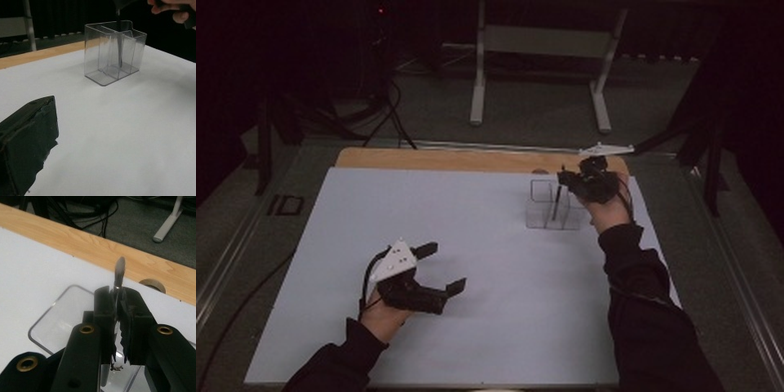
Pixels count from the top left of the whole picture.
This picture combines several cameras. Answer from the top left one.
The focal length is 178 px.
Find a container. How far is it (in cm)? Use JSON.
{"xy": [108, 67], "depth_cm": 33.0}
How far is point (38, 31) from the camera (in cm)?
215.9
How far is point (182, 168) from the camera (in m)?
0.22
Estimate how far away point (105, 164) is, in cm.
20.7
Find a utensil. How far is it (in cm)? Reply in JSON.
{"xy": [118, 45], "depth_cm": 32.0}
